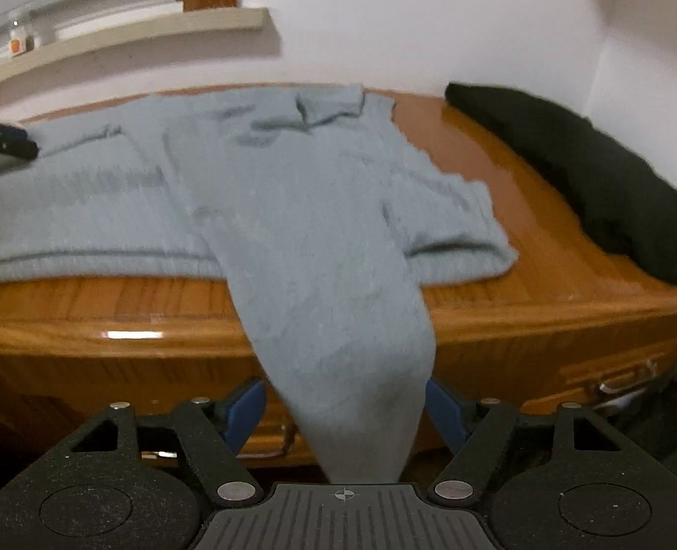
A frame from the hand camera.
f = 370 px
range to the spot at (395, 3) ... 41 cm
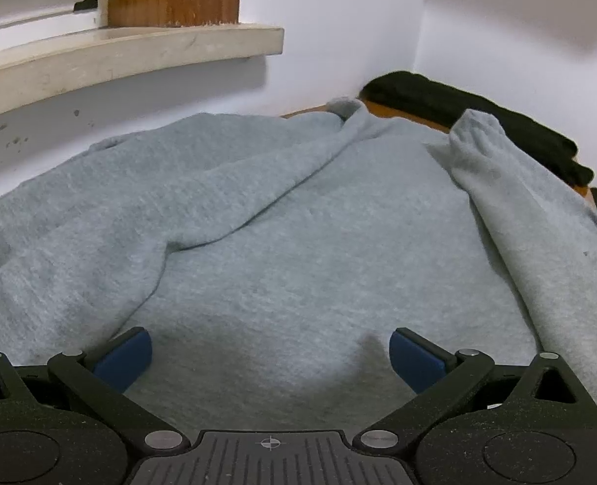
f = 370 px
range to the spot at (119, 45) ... 19 cm
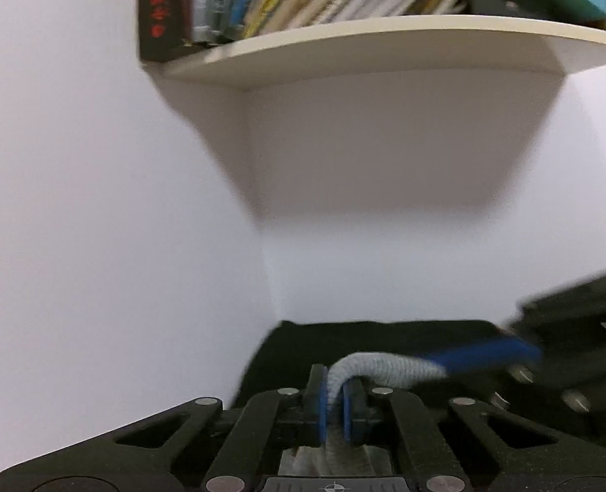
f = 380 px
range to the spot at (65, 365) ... 25 cm
